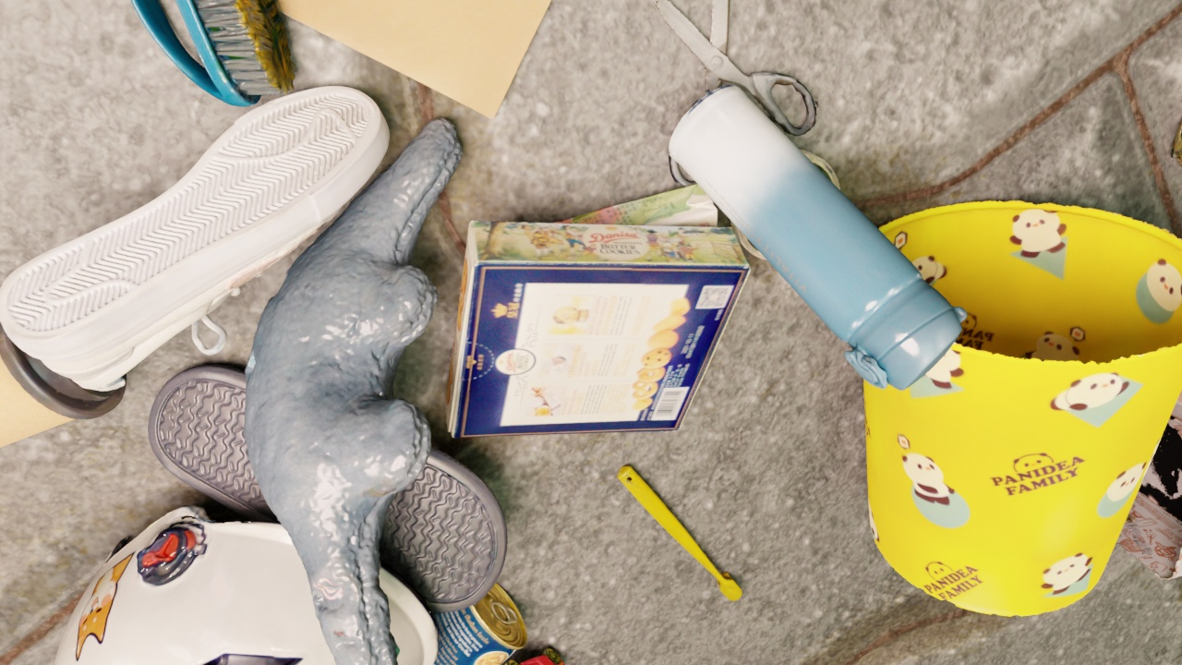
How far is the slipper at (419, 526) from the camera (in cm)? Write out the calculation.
Edge pixels: (157, 393), (501, 565)
Actual span across the line of sight ≈ 28.2 cm
Span in pixels = √((501 − 157)² + (565 − 393)²) = 385 px
Focal length ≈ 850 px
Depth = focal length × actual span ÷ span in pixels = 850 × 28.2 ÷ 385 = 62.3 cm
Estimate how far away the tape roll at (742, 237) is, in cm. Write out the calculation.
Edge pixels: (742, 248), (828, 162)
Actual span across the line of sight ≈ 9.1 cm
Span in pixels = √((828 − 742)² + (248 − 162)²) = 122 px
Depth = focal length × actual span ÷ span in pixels = 850 × 9.1 ÷ 122 = 63.4 cm
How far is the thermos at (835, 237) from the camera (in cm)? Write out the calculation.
Edge pixels: (683, 114), (933, 366)
Actual span across the line of sight ≈ 22.4 cm
Span in pixels = √((933 − 683)² + (366 − 114)²) = 355 px
Depth = focal length × actual span ÷ span in pixels = 850 × 22.4 ÷ 355 = 53.6 cm
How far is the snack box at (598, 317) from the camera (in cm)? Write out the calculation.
Edge pixels: (458, 304), (736, 302)
Actual span across the line of sight ≈ 19.5 cm
Span in pixels = √((736 − 458)² + (304 − 302)²) = 278 px
Depth = focal length × actual span ÷ span in pixels = 850 × 19.5 ÷ 278 = 59.6 cm
